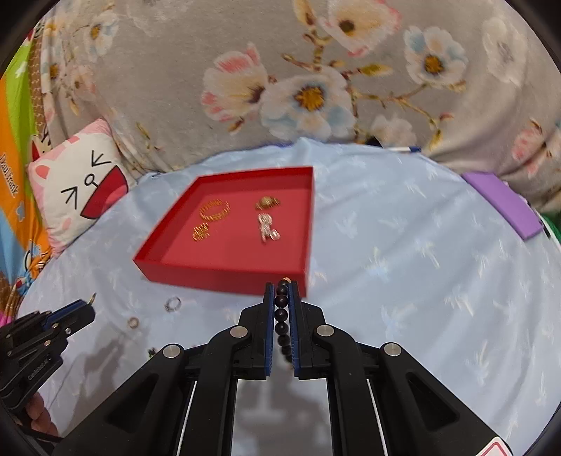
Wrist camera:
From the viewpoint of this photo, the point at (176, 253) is 32.6 cm away.
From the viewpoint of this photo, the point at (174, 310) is 24.5 cm away.
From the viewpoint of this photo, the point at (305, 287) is 22.5 cm away.
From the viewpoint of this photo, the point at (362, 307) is 22.0 cm away.
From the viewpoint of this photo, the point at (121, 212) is 46.7 cm away.
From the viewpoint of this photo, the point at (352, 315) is 21.5 cm away.
